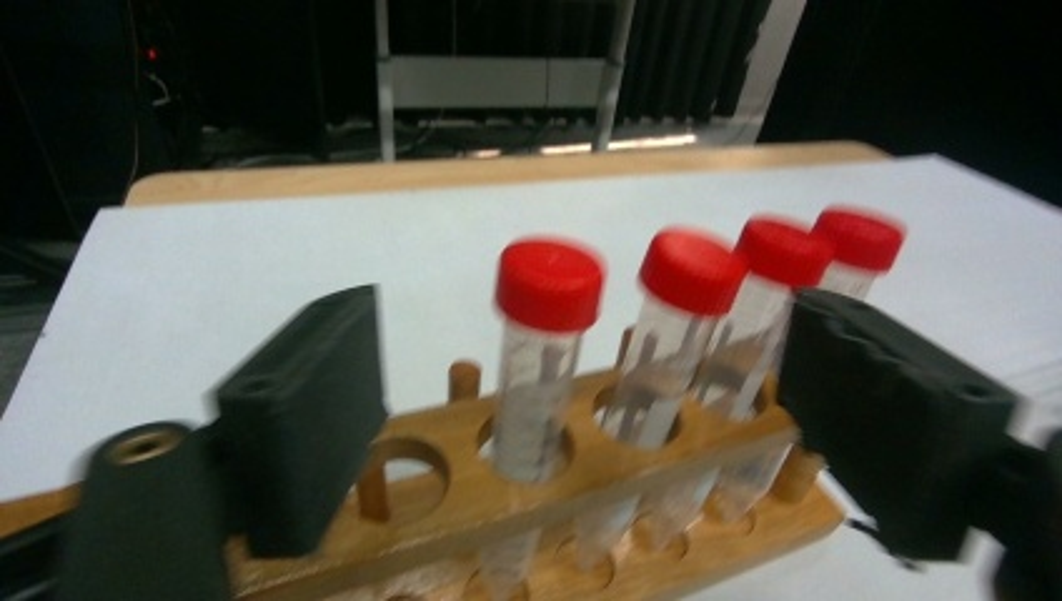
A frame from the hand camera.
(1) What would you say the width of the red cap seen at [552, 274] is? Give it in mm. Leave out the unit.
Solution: 19
